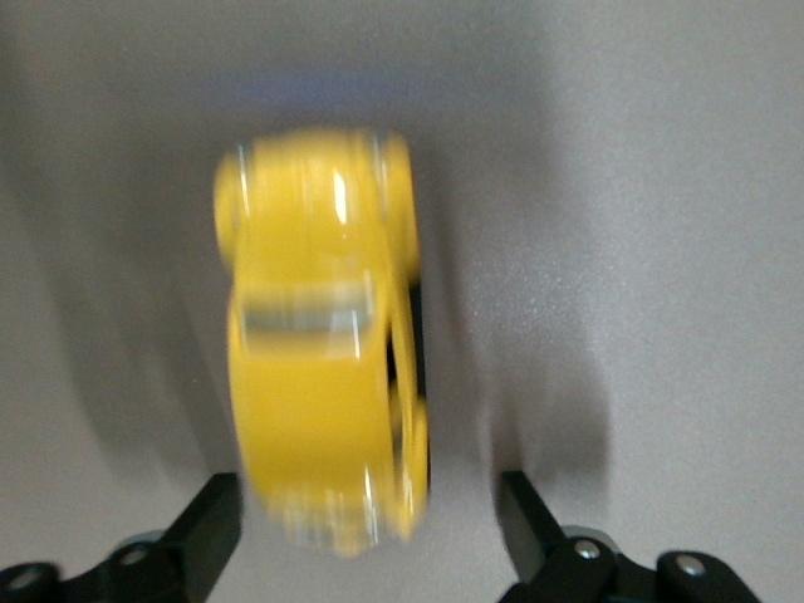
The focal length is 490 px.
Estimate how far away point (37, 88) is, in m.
0.126
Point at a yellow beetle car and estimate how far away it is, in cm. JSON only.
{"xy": [324, 339], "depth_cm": 10.2}
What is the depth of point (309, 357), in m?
0.103
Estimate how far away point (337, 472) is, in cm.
10.8
